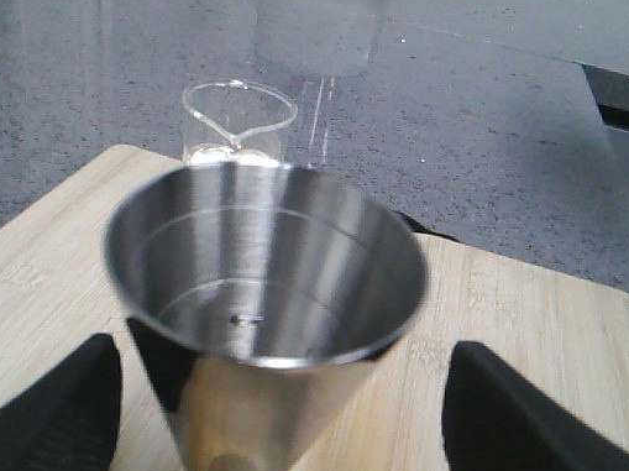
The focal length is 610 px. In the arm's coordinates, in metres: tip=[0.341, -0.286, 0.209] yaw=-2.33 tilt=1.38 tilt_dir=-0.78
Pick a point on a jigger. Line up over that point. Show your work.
Jigger: at (267, 283)
Spot straight below the gripper: below the picture
Error right in the picture ≈ -0.005 m
Error up in the picture ≈ 0.013 m
Picture right, in the arm's axes = (cos(yaw), sin(yaw)) = (cos(-2.33), sin(-2.33)) = (-0.688, -0.725)
Picture up, in the arm's axes = (-sin(yaw), cos(yaw)) = (0.725, -0.688)
Move = error right × picture right + error up × picture up = -0.005 × (-0.688, -0.725) + 0.013 × (0.725, -0.688) = (0.013, -0.005) m
Goal = tip + move = (0.341, -0.286) + (0.013, -0.005) = (0.354, -0.291) m
Distance to move = √(0.013² + (-0.005)²) = 0.014 m
Lined up already (within 0.02 m)? 0.014 < 0.02, so yes
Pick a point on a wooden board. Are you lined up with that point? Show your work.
Wooden board: at (4, 314)
Spot straight below the gripper: below the picture
Error right in the picture ≈ -0.092 m
Error up in the picture ≈ 0.089 m
Picture right, in the arm's axes = (cos(yaw), sin(yaw)) = (cos(-2.33), sin(-2.33)) = (-0.688, -0.725)
Picture up, in the arm's axes = (-sin(yaw), cos(yaw)) = (0.725, -0.688)
Move = error right × picture right + error up × picture up = -0.092 × (-0.688, -0.725) + 0.089 × (0.725, -0.688) = (0.128, 0.005) m
Goal = tip + move = (0.341, -0.286) + (0.128, 0.005) = (0.469, -0.281) m
Distance to move = √(0.128² + 0.005²) = 0.128 m
Lined up (within 0.02 m)? 0.128 ≥ 0.02, so no
